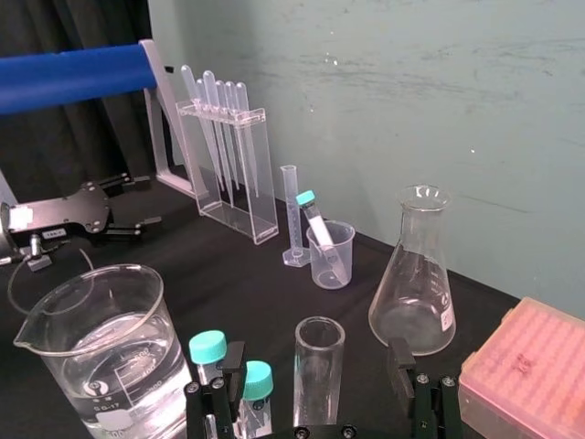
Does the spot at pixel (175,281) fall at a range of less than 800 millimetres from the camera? Yes
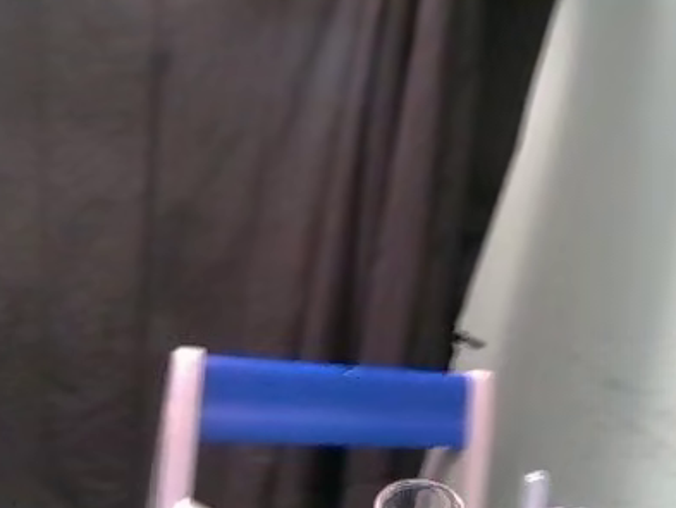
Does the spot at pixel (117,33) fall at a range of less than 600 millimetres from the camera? No
